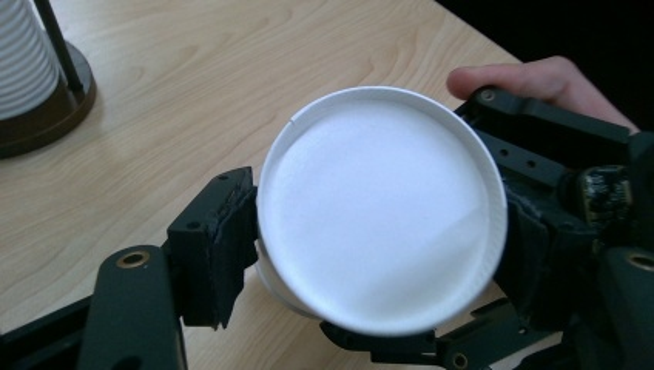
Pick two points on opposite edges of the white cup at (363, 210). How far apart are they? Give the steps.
Physical span ~ 6.2 cm
Opposite edges: (258, 208), (504, 213)
Span in pixels = sqrt((504 - 258)**2 + (213 - 208)**2) = 246 px
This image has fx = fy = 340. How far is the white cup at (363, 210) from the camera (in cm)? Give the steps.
Depth = focal length * physical span / span in pixels = 340 * 6.2 / 246 = 8.6 cm
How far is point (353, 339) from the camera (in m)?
0.12
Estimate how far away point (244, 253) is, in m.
0.09
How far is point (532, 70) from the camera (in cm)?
14.3
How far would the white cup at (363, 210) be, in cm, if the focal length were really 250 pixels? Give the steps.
Depth = focal length * physical span / span in pixels = 250 * 6.2 / 246 = 6.3 cm
